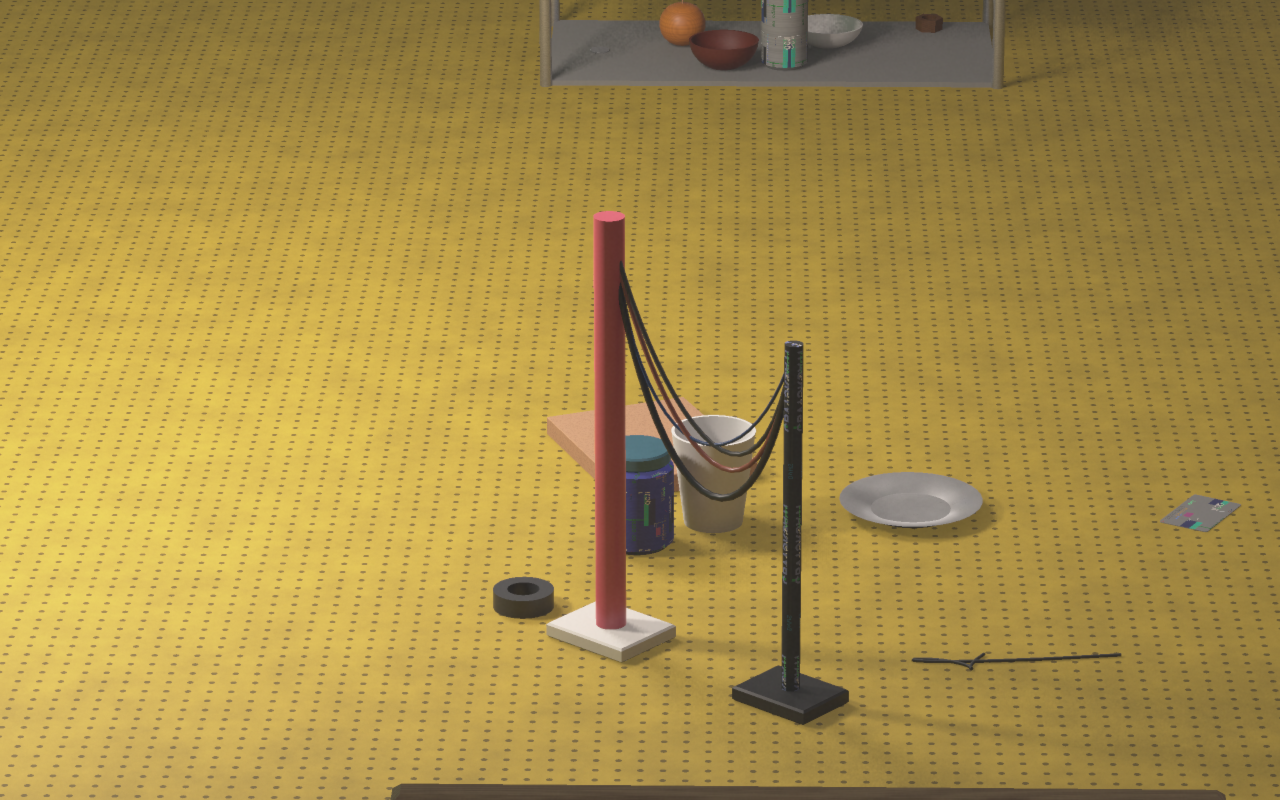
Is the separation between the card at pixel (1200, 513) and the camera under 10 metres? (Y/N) Y
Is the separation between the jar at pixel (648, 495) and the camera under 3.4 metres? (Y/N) N
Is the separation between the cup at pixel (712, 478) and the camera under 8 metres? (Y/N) Y
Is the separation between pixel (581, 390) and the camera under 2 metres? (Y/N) N
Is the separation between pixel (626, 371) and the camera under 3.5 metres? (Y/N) N
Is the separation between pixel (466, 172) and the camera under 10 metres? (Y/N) Y
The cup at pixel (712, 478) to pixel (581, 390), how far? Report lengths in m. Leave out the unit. 0.44
